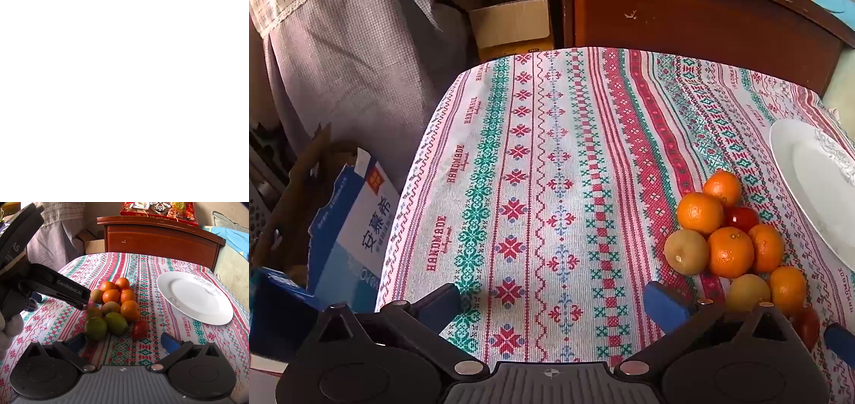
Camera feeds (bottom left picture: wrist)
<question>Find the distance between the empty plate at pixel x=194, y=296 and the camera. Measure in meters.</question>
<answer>That's 0.225m.</answer>
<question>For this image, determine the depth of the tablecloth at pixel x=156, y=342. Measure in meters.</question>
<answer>It's 0.149m away.</answer>
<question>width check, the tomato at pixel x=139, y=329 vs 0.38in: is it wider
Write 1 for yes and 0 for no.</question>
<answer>1</answer>
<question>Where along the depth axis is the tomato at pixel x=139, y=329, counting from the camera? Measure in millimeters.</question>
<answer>I'd estimate 148mm.</answer>
